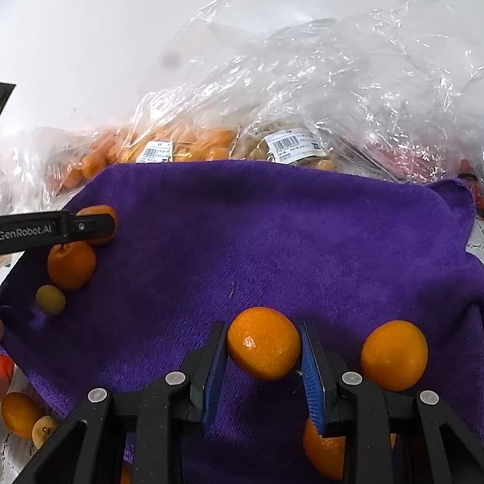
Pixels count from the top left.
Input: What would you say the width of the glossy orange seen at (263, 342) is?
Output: 3.3 centimetres.
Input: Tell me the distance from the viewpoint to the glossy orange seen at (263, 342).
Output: 10.2 centimetres.
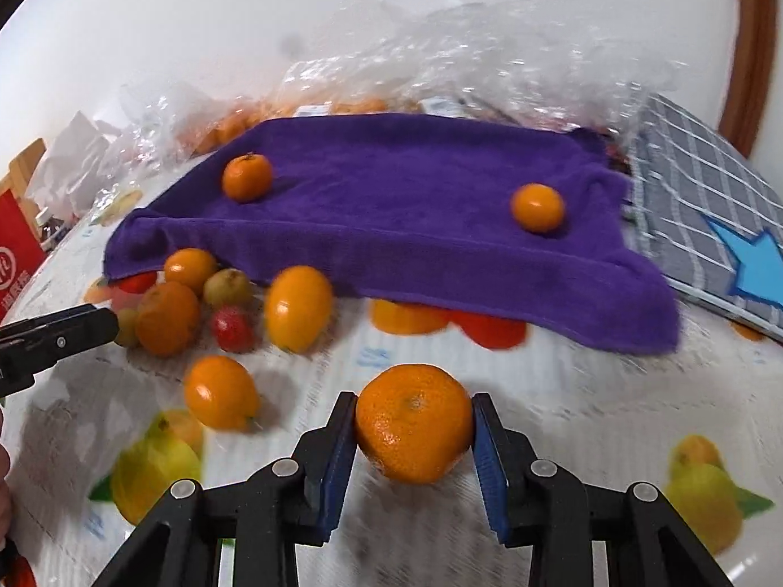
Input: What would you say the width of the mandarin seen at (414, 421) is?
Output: 3.6 centimetres.
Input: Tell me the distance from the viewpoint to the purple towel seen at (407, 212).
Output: 23.4 centimetres.
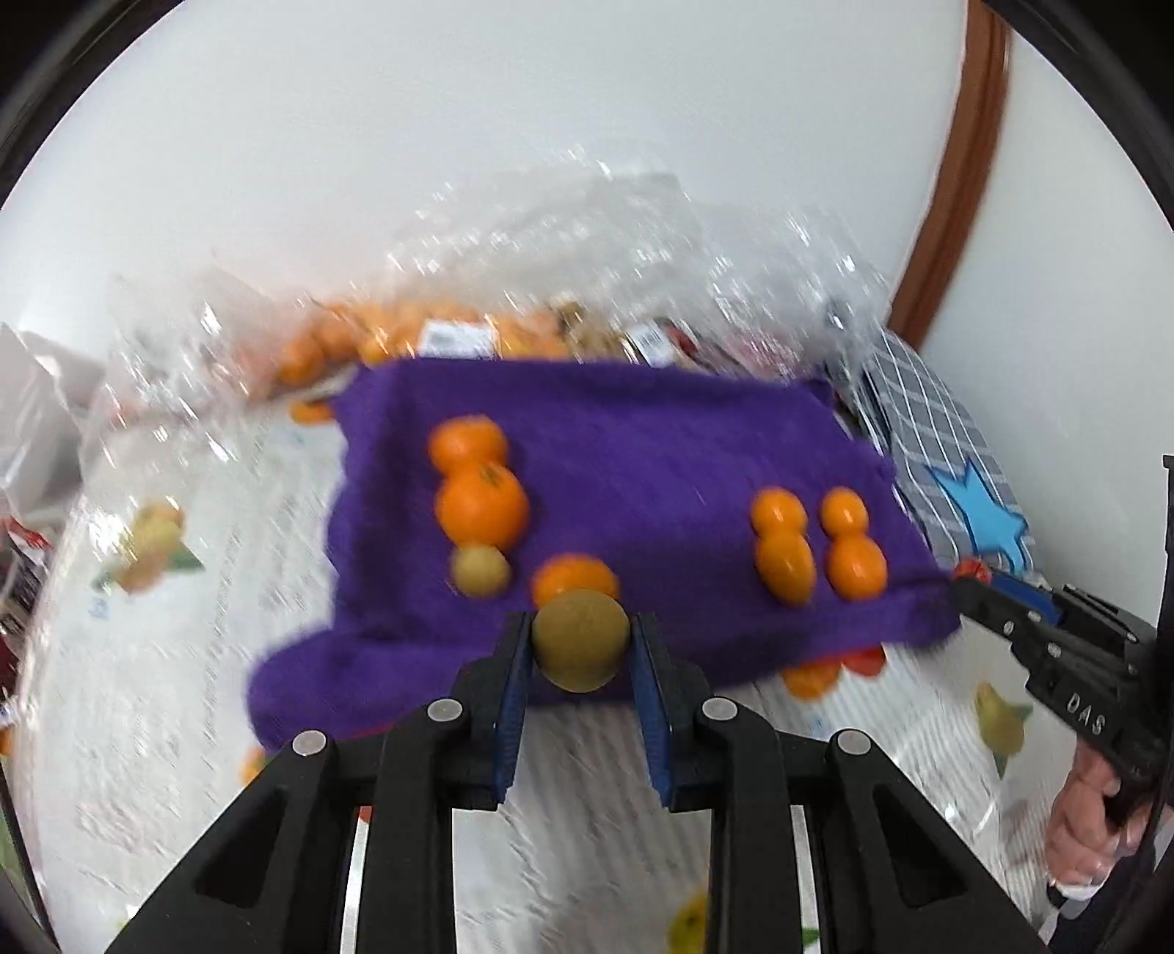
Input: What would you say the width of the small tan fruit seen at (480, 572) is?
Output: 2.6 centimetres.
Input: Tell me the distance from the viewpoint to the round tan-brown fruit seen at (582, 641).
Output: 10.9 centimetres.
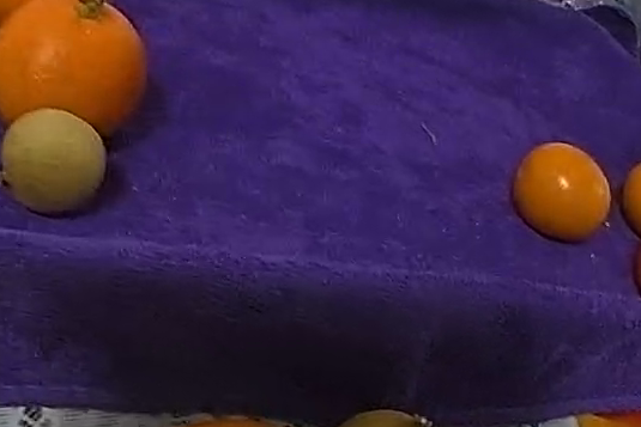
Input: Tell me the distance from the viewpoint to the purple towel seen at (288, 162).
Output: 21.4 centimetres.
